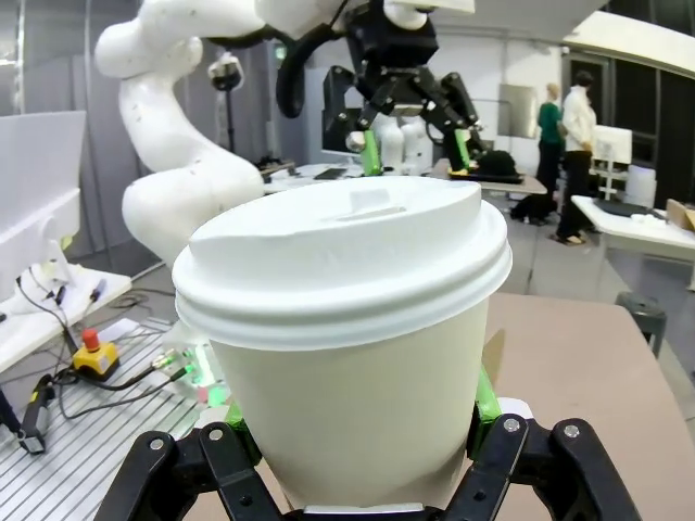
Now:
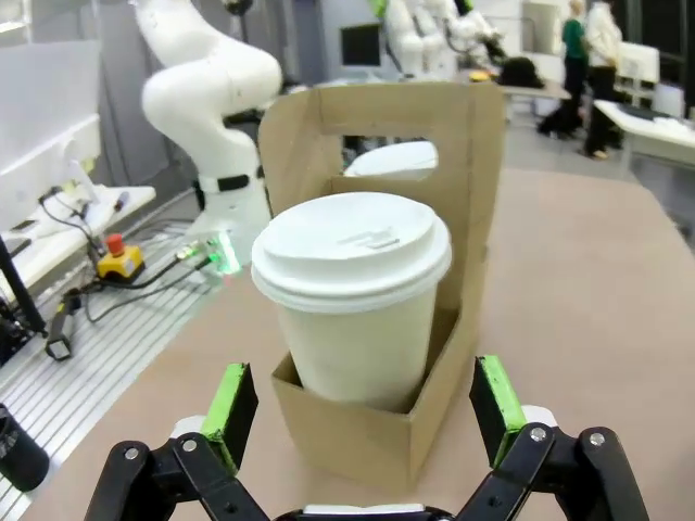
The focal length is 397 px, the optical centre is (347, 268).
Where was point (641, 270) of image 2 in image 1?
[614, 407]
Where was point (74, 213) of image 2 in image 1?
[50, 295]
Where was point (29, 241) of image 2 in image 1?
[5, 316]
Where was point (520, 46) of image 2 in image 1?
[497, 129]
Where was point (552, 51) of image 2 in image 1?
[527, 134]
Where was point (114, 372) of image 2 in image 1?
[90, 477]
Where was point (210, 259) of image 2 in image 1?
[185, 371]
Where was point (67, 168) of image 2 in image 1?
[45, 249]
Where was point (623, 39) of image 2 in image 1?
[598, 122]
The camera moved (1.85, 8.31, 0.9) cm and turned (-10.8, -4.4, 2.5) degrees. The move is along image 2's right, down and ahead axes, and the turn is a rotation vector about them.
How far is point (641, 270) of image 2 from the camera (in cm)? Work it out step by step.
Match in image 1: (614, 407)
Lens distortion: too large to triangulate
Depth ≈ 39.2 cm
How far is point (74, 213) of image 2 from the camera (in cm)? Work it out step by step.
Match in image 1: (50, 295)
Lens distortion: too large to triangulate
Depth ≈ 82.9 cm
